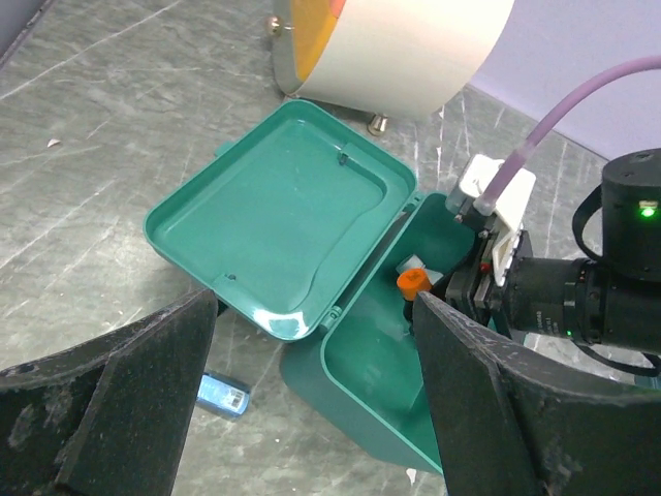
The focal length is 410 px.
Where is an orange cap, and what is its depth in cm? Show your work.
Location: (414, 281)
Edges: (401, 290), (427, 275)
Size in the image = √((427 - 401)² + (290 - 275)²) = 30 px
Real size ≈ 2.7 cm
Distance from the camera = focal length × real size / size in the image = 410 × 2.7 / 30 = 36.9 cm
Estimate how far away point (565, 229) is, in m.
0.651
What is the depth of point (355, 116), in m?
0.548
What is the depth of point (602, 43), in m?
0.603
